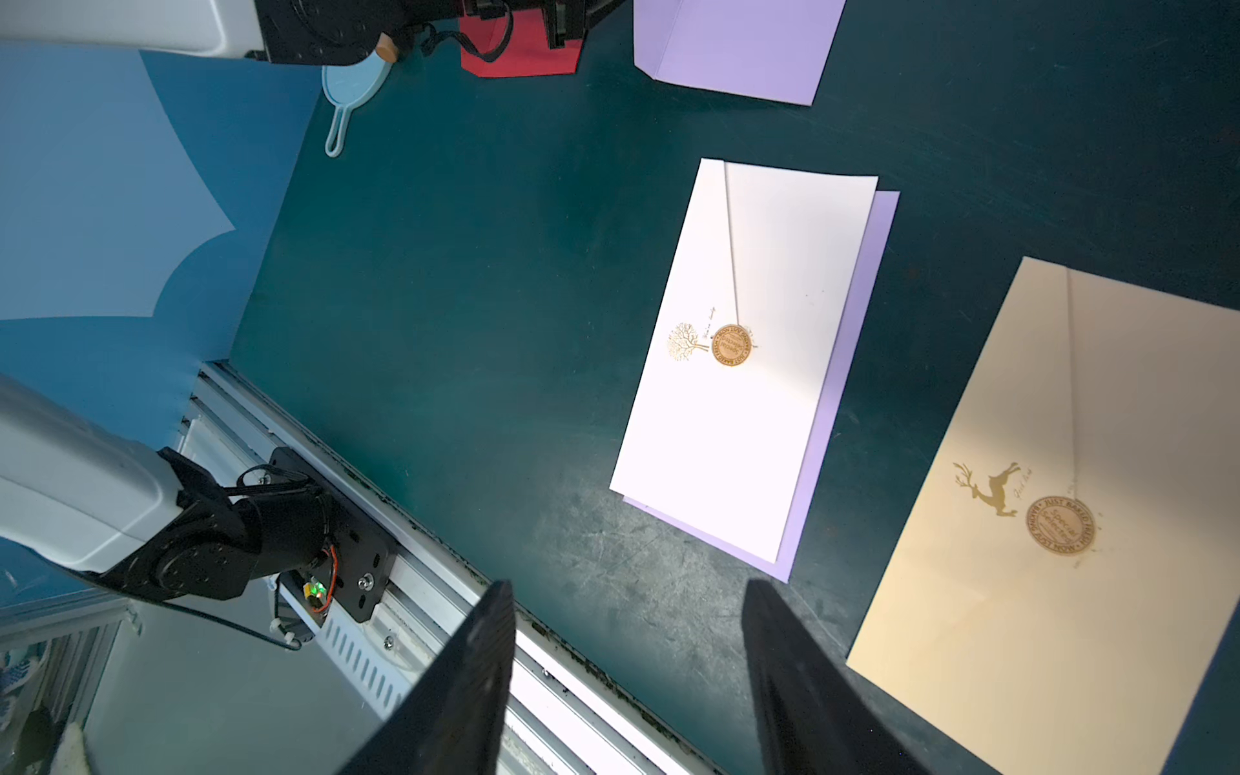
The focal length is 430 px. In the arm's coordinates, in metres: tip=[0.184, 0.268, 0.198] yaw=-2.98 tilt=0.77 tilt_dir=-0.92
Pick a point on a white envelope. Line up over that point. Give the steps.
White envelope: pixel (712, 450)
Going straight down, the gripper lands at: (751, 513)
Gap right in the picture ~ -0.021 m
Gap up in the picture ~ 0.036 m
Picture right, in the arm's axes = (cos(yaw), sin(yaw)) = (cos(-2.98), sin(-2.98)) = (-0.987, -0.161)
Picture up, in the arm's axes = (-sin(yaw), cos(yaw)) = (0.161, -0.987)
Move = gap right * picture right + gap up * picture up = -0.021 * (-0.987, -0.161) + 0.036 * (0.161, -0.987) = (0.027, -0.032) m
Target = tip + move = (0.184, 0.268) + (0.027, -0.032) = (0.211, 0.236) m
Length of the move = sqrt(0.027**2 + (-0.032)**2) = 0.042 m
Already lined up (within 0.02 m)? 0.042 >= 0.02, so no
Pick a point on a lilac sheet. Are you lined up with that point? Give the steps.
Lilac sheet: pixel (885, 200)
Going straight down, the gripper lands at: (751, 513)
Gap right in the picture ~ 0.086 m
Gap up in the picture ~ 0.173 m
Picture right, in the arm's axes = (cos(yaw), sin(yaw)) = (cos(-2.98), sin(-2.98)) = (-0.987, -0.161)
Picture up, in the arm's axes = (-sin(yaw), cos(yaw)) = (0.161, -0.987)
Move = gap right * picture right + gap up * picture up = 0.086 * (-0.987, -0.161) + 0.173 * (0.161, -0.987) = (-0.057, -0.185) m
Target = tip + move = (0.184, 0.268) + (-0.057, -0.185) = (0.127, 0.083) m
Length of the move = sqrt((-0.057)**2 + (-0.185)**2) = 0.194 m
Lined up (within 0.02 m)? 0.194 >= 0.02, so no
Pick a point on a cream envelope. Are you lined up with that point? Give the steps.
Cream envelope: pixel (1048, 652)
Going straight down, the gripper lands at: (751, 513)
Gap right in the picture ~ 0.133 m
Gap up in the picture ~ -0.051 m
Picture right, in the arm's axes = (cos(yaw), sin(yaw)) = (cos(-2.98), sin(-2.98)) = (-0.987, -0.161)
Picture up, in the arm's axes = (-sin(yaw), cos(yaw)) = (0.161, -0.987)
Move = gap right * picture right + gap up * picture up = 0.133 * (-0.987, -0.161) + (-0.051) * (0.161, -0.987) = (-0.139, 0.029) m
Target = tip + move = (0.184, 0.268) + (-0.139, 0.029) = (0.045, 0.297) m
Length of the move = sqrt((-0.139)**2 + 0.029**2) = 0.142 m
Lined up (within 0.02 m)? 0.142 >= 0.02, so no
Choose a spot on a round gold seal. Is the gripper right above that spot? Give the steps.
Round gold seal: pixel (1056, 520)
Going straight down, the gripper lands at: (751, 513)
Gap right in the picture ~ 0.143 m
Gap up in the picture ~ 0.005 m
Picture right, in the arm's axes = (cos(yaw), sin(yaw)) = (cos(-2.98), sin(-2.98)) = (-0.987, -0.161)
Picture up, in the arm's axes = (-sin(yaw), cos(yaw)) = (0.161, -0.987)
Move = gap right * picture right + gap up * picture up = 0.143 * (-0.987, -0.161) + 0.005 * (0.161, -0.987) = (-0.140, -0.028) m
Target = tip + move = (0.184, 0.268) + (-0.140, -0.028) = (0.044, 0.240) m
Length of the move = sqrt((-0.140)**2 + (-0.028)**2) = 0.143 m
Lined up (within 0.02 m)? 0.143 >= 0.02, so no
